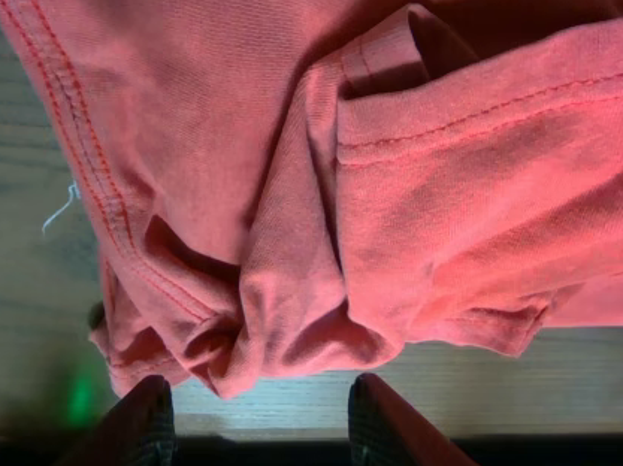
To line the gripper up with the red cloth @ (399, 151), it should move 0.040 meters right and 0.031 meters up.
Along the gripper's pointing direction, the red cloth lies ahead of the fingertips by 0.063 meters.
